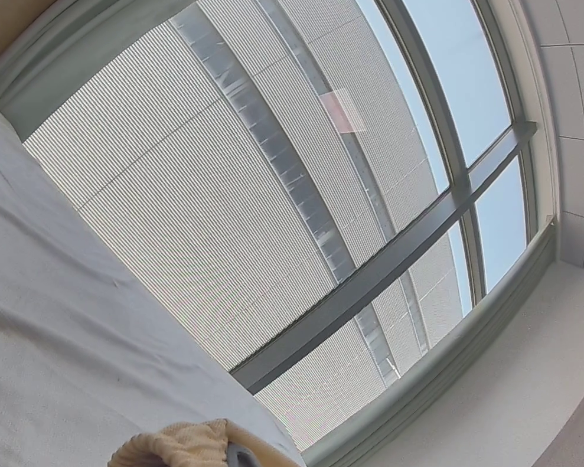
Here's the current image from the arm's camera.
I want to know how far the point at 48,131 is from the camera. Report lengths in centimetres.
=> That's 79.3 cm.
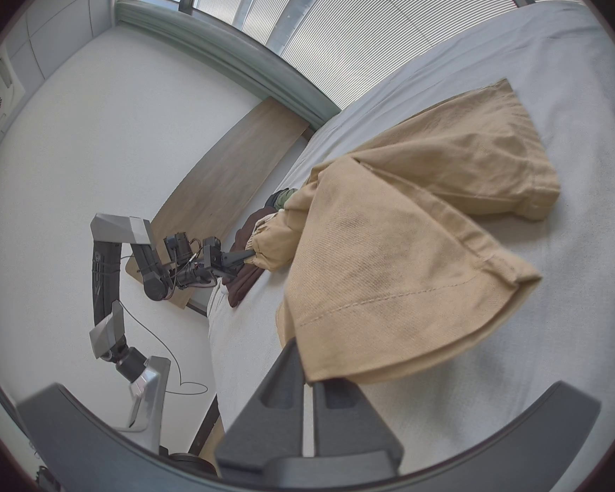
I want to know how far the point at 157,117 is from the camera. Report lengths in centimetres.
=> That's 79.5 cm.
